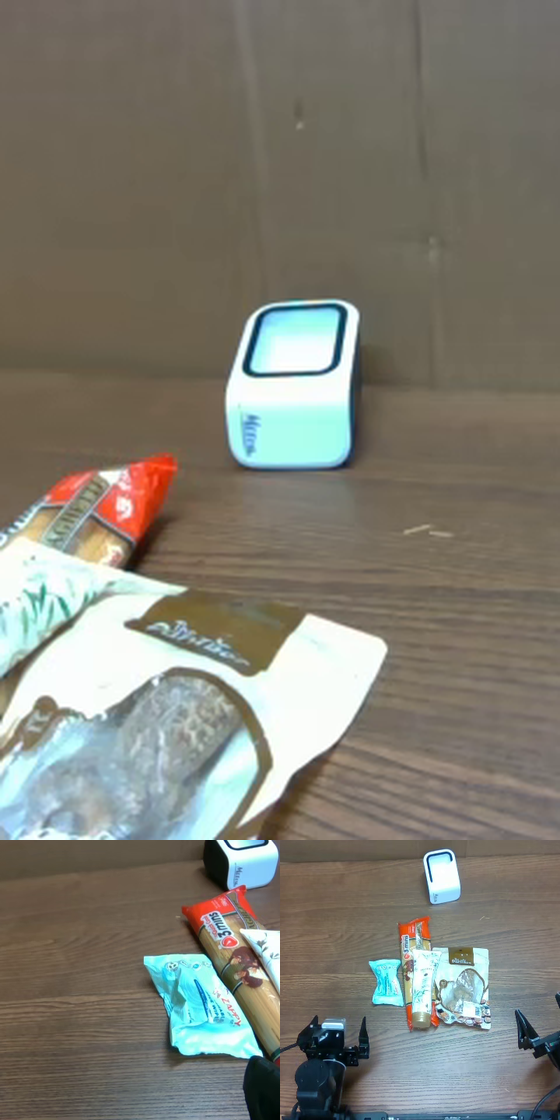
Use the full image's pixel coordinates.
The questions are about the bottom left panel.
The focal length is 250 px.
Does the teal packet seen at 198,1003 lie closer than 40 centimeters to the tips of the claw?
Yep.
